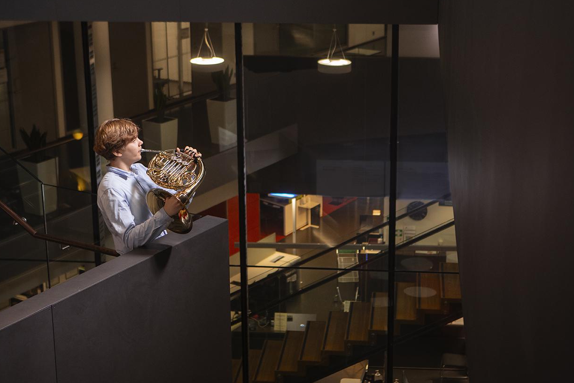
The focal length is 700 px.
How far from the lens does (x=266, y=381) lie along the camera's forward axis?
6.87m

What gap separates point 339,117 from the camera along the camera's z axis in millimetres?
6117

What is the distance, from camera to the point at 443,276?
6.44 meters

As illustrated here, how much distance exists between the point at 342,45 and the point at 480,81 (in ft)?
14.0

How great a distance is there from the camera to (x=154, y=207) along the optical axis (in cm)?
290

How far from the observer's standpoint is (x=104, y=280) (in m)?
2.71

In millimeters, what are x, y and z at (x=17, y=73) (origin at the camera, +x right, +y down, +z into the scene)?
(-2481, -1086, 6364)

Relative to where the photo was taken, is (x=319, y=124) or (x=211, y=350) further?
(x=319, y=124)

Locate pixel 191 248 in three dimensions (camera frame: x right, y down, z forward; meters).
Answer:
(-0.44, 0.27, 3.24)

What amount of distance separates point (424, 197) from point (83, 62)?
11.0 ft

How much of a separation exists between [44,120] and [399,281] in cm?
363

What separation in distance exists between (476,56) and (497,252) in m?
0.67

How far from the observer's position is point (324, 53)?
5.93 m

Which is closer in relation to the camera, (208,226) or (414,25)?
(208,226)

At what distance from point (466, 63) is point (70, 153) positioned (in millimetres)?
5114

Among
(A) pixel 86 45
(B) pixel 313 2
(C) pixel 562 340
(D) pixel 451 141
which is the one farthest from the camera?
(A) pixel 86 45

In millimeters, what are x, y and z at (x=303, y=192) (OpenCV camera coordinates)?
(148, 13, 6343)

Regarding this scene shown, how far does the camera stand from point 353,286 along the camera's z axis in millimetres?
6540

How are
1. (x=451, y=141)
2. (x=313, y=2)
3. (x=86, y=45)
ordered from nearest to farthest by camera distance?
(x=451, y=141) < (x=313, y=2) < (x=86, y=45)

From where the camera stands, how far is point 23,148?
21.1 ft

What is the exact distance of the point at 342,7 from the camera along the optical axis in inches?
211

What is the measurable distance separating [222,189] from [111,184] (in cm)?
352

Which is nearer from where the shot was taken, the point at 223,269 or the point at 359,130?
the point at 223,269
